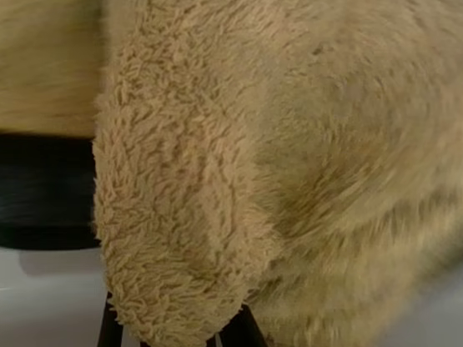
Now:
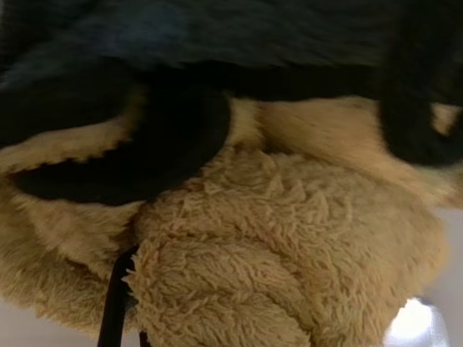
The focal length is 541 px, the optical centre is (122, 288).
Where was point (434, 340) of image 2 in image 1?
out of view
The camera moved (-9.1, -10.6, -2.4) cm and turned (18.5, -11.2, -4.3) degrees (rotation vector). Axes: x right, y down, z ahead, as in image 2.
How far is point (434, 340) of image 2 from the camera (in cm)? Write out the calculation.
Match in image 1: out of view, so can't triangulate
Depth by eye ≈ 17.0 cm
